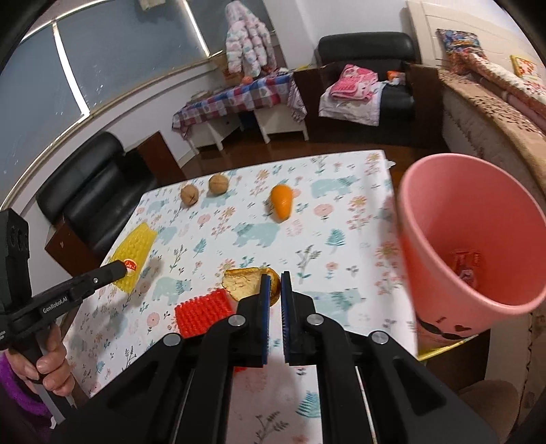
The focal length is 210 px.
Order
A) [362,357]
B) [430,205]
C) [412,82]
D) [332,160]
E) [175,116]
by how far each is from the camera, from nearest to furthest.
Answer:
[362,357] → [430,205] → [332,160] → [412,82] → [175,116]

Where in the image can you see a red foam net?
(202, 313)

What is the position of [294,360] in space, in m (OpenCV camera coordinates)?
(0.008, 0.050, 0.066)

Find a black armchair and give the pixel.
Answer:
(89,180)

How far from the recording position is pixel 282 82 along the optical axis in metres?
1.15

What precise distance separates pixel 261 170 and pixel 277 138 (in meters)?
1.46

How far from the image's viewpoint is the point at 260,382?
5.33 inches

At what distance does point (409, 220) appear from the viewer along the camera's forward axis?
0.15 m

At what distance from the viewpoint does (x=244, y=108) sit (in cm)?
139.9

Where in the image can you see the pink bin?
[468, 246]

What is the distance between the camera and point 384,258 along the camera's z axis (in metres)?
0.17

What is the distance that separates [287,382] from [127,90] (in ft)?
6.89

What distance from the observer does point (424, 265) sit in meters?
0.14

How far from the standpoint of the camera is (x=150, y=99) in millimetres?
1434

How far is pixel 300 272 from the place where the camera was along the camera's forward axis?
0.20m

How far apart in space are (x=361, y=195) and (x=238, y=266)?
6.72 inches

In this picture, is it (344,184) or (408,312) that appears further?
(344,184)

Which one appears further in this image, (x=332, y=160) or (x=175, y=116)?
(x=175, y=116)

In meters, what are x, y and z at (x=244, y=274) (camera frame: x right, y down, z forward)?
(-0.019, 0.031, 0.131)

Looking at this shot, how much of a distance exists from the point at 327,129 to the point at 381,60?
75.5cm
